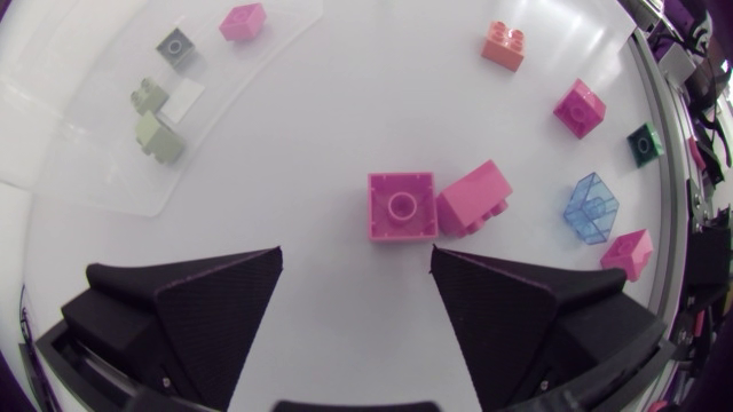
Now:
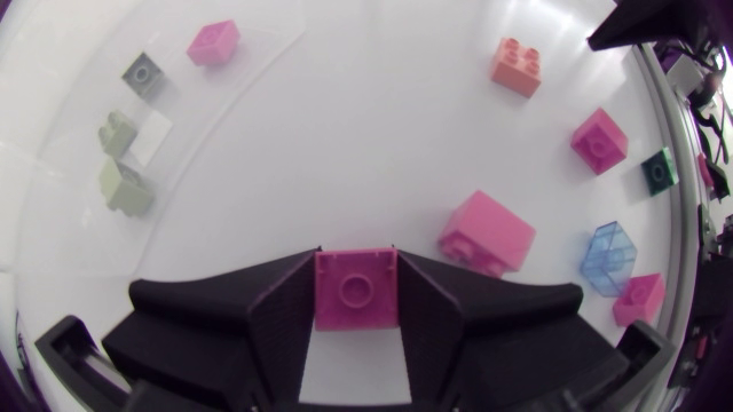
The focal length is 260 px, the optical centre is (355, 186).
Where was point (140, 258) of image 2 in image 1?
[166, 200]
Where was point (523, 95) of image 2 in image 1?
[510, 69]
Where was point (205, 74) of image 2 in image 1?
[233, 49]
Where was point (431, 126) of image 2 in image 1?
[427, 90]
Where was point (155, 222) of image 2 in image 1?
[183, 168]
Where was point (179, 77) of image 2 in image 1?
[209, 51]
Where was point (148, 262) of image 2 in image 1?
[173, 204]
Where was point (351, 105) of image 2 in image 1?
[360, 73]
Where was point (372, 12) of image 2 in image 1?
[381, 0]
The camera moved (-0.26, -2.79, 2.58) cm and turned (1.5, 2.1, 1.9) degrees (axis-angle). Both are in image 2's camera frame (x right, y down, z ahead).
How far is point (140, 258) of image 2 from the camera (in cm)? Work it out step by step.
In image 1: (166, 200)
Lens distortion: too large to triangulate
Estimated depth ≈ 12.4 cm
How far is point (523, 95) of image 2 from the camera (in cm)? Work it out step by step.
In image 1: (510, 69)
Lens distortion: too large to triangulate
Estimated depth ≈ 14.1 cm
